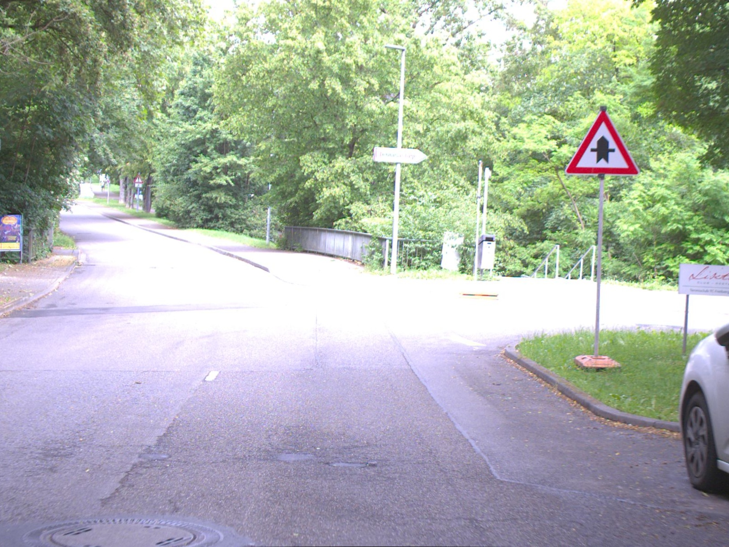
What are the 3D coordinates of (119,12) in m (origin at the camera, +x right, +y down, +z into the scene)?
(-4.30, -4.55, 27.35)

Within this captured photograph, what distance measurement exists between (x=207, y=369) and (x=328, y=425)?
512cm

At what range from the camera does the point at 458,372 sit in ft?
57.9

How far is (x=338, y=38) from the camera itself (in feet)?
186

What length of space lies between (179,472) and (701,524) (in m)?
3.26

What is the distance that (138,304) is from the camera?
28.7m

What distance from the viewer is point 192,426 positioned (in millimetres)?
12149

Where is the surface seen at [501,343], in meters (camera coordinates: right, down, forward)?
(1.96, 1.00, 22.35)

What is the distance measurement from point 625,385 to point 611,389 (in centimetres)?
85

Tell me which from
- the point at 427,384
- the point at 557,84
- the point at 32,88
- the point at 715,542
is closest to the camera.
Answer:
the point at 715,542

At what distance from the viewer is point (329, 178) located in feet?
187

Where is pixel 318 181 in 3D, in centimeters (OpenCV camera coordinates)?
(-166, -333, 5669)

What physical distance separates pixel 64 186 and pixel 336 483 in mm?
38396

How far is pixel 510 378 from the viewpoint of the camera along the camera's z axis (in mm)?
17109

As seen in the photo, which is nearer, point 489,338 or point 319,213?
point 489,338

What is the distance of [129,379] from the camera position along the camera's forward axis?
15.8 m

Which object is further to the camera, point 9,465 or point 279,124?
point 279,124

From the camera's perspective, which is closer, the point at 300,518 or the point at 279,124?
the point at 300,518

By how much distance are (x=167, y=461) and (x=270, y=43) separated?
159 feet

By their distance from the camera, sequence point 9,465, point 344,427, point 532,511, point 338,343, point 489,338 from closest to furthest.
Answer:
point 532,511 → point 9,465 → point 344,427 → point 338,343 → point 489,338

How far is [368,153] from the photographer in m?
57.0

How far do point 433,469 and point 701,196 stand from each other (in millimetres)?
37252

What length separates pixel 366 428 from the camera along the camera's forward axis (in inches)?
487
